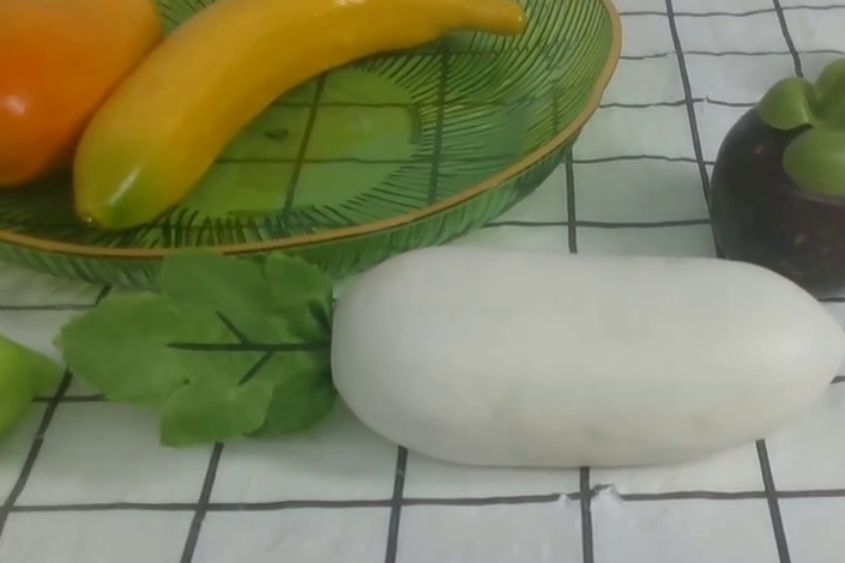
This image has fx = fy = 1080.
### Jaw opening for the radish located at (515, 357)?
2.2 in

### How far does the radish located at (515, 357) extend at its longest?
7.9 in

